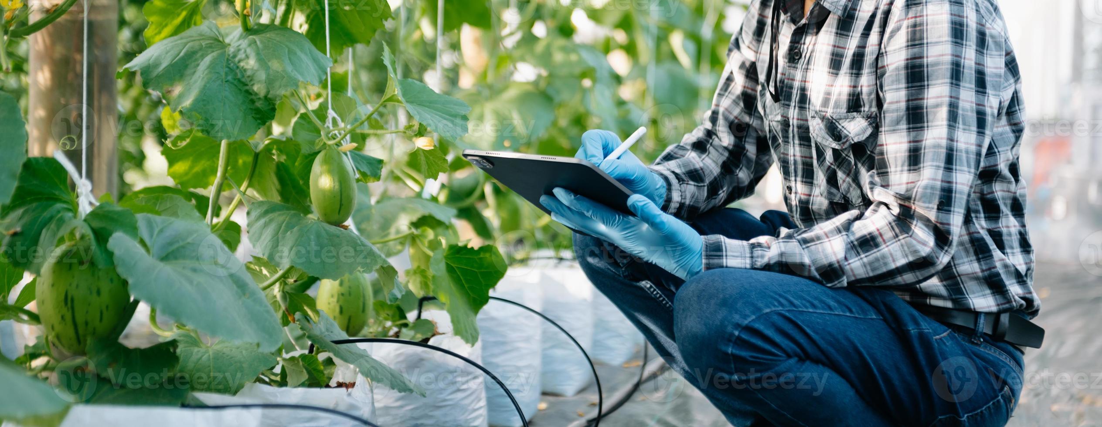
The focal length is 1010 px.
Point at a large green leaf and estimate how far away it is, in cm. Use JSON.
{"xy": [229, 74], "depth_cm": 112.8}
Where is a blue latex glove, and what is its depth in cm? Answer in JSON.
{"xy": [633, 230], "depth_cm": 133.3}
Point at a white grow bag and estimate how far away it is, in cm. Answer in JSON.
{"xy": [572, 319], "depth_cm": 201.1}
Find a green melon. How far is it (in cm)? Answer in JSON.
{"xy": [79, 298], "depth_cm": 100.6}
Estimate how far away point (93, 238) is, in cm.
99.4
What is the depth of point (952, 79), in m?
1.215
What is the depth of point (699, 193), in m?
1.570
